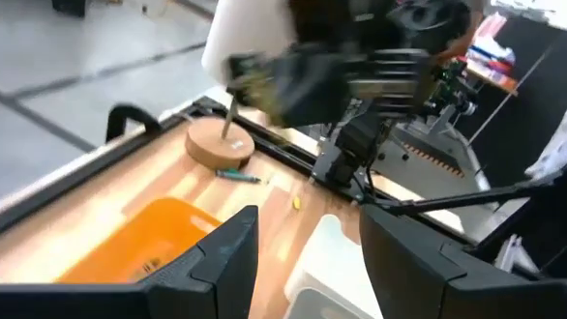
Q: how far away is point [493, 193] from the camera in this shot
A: Relative to the camera, point [493, 193] sits at a depth of 0.61 m.
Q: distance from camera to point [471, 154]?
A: Looking through the camera, point [471, 154] is about 3.78 m away.
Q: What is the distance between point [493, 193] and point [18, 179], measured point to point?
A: The estimated distance from point [18, 179] to point [493, 193] is 1.76 m.
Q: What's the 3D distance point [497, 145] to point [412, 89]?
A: The direct distance between point [497, 145] and point [412, 89] works out to 3.90 m.
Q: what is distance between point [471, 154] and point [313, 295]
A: Point [313, 295] lies at a distance from point [471, 154] of about 4.09 m.
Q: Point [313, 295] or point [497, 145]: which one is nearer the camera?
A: Comparing point [313, 295] and point [497, 145], the smaller distance from the camera belongs to point [313, 295].
